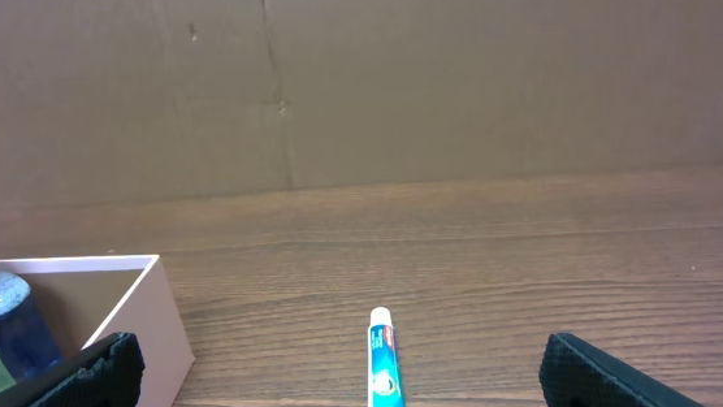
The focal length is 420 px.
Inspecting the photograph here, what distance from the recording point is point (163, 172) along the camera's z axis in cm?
62.1

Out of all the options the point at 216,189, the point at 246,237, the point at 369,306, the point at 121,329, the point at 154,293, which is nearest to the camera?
the point at 121,329

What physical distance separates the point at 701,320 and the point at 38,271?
524mm

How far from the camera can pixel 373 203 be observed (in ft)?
1.915

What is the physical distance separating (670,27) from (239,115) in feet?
1.858

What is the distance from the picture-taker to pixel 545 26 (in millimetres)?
544

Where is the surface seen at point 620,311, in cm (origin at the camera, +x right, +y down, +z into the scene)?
(21.9, 9.2, 36.9)

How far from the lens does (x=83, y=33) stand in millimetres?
533

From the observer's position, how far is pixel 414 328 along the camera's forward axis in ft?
1.192

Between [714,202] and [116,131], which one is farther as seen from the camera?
[116,131]

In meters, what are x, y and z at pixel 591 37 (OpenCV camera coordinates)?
(0.291, -0.211, 0.550)

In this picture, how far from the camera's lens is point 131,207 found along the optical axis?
62.6cm

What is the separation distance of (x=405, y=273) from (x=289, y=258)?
13.3 cm

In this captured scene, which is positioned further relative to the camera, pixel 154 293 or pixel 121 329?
pixel 154 293

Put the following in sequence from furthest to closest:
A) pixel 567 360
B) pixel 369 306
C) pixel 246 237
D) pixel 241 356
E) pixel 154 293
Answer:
pixel 246 237
pixel 369 306
pixel 241 356
pixel 154 293
pixel 567 360

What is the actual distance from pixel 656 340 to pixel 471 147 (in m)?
0.340

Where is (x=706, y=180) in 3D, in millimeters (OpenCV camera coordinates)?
(452, -31, 578)

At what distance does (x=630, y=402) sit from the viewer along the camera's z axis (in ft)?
0.225

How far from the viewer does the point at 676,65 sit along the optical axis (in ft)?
1.863

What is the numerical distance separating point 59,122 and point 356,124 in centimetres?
43.3

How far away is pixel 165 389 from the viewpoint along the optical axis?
0.291 m

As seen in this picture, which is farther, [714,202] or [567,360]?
[714,202]

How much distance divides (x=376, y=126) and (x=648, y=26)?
36.0 centimetres
